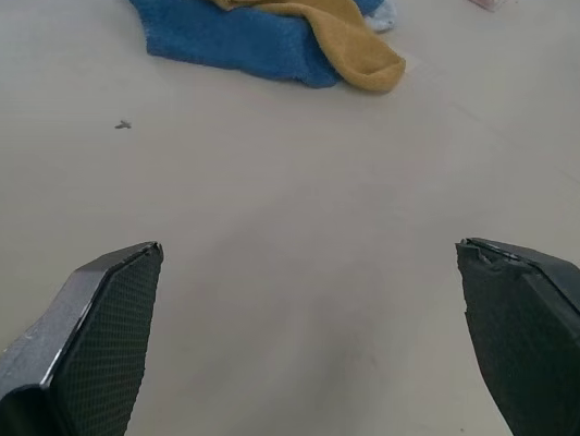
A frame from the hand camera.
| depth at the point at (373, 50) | 33.4 centimetres. |
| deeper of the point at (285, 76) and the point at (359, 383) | The point at (285, 76). |
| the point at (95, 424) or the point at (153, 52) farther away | The point at (153, 52). |
